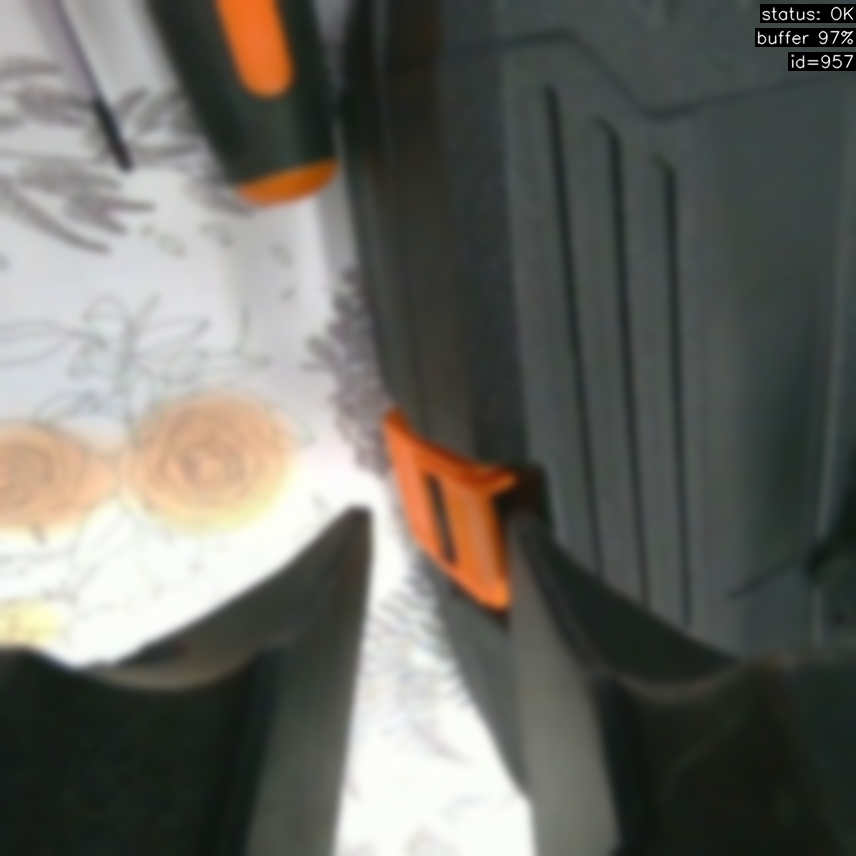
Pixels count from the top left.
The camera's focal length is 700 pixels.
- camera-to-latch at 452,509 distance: 0.16 metres
